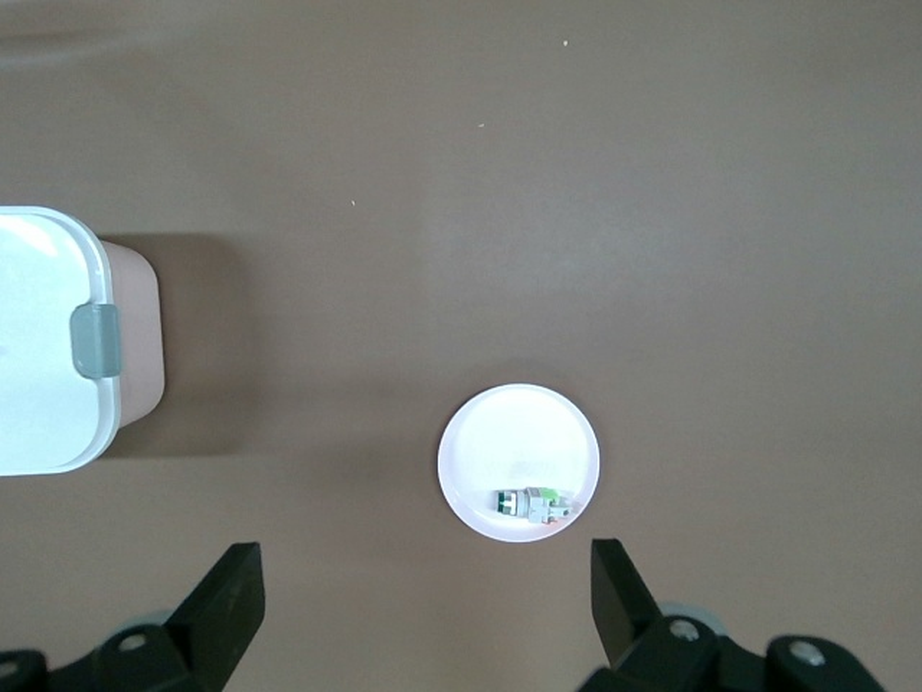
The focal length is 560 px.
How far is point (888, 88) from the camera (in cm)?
61.2
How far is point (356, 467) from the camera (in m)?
0.650
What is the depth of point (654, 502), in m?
0.652
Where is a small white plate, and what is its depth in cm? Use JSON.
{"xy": [520, 436], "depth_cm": 64.2}
